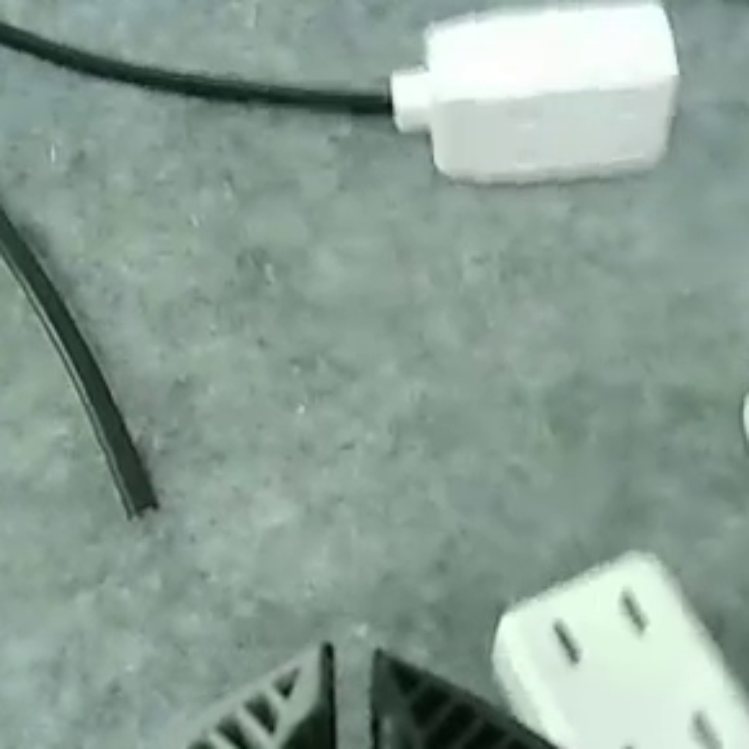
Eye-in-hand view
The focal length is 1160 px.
The stray white plug at <530, 94> width, in centimetres?

Approx. 3.4 cm.

How long would the stray white plug at <530, 94> be if I held it up to a ruler, in centimetres?

Approx. 5.8 cm.

